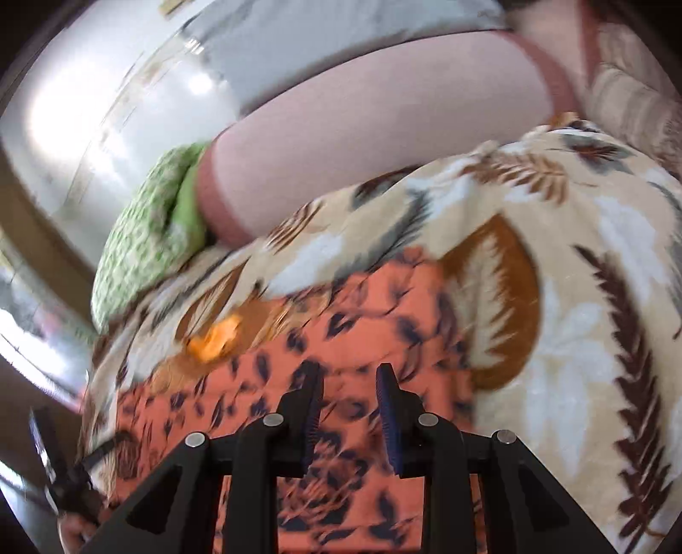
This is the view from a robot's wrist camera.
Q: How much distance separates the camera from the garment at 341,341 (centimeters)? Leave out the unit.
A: 19.0
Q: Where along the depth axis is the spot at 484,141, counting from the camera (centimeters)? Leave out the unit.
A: 31.8
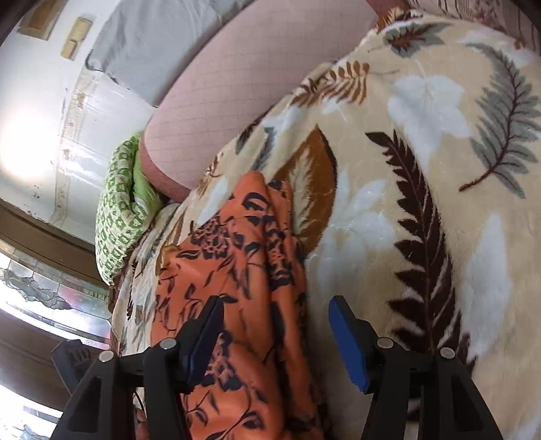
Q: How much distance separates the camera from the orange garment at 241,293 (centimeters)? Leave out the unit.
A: 15.9
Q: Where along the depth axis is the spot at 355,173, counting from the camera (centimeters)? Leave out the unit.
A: 19.1
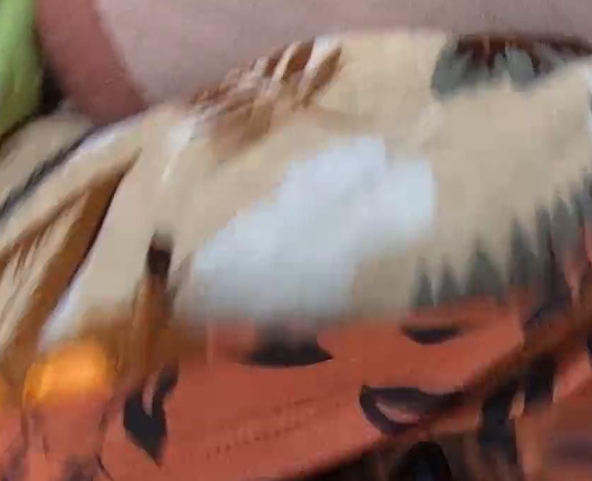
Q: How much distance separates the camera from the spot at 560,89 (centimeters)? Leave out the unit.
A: 21.2
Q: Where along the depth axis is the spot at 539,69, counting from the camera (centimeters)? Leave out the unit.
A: 22.7
